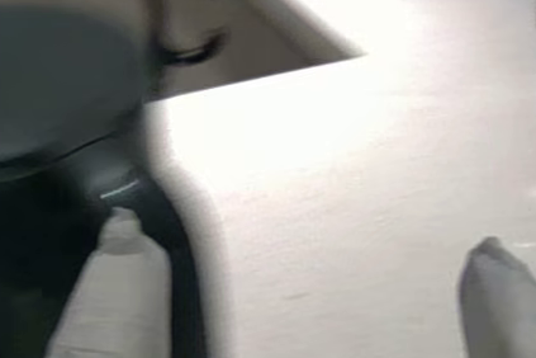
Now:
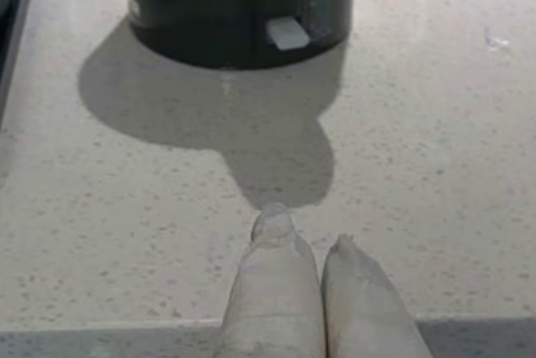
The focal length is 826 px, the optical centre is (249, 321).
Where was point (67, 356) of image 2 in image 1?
out of view
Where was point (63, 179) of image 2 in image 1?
out of view
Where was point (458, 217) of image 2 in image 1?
out of view
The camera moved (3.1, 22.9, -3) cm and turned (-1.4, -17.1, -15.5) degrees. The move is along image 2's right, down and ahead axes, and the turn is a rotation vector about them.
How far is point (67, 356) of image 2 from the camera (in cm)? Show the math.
Same point in image 1: out of view, so can't triangulate
Estimated depth ≈ 33.5 cm
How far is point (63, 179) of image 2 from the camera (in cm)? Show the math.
Same point in image 1: out of view, so can't triangulate
Estimated depth ≈ 39.0 cm
